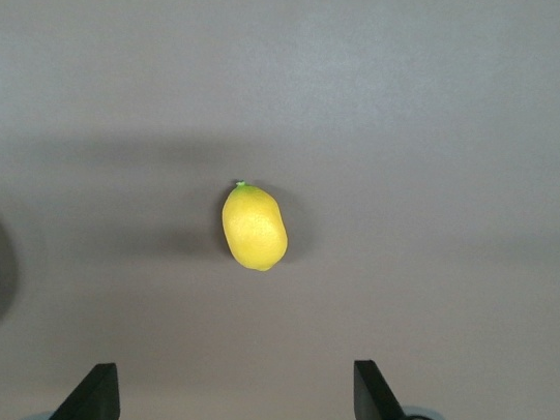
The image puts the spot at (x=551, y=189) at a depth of 43.7 cm.
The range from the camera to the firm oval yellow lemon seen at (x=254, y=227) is 38.3 cm.
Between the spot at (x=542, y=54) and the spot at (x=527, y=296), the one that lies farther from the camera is the spot at (x=527, y=296).
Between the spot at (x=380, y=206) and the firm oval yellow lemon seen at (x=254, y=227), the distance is 14.4 cm.
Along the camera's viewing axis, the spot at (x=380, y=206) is 43.5 cm out.
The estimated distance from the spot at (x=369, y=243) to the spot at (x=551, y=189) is 20.0 cm.
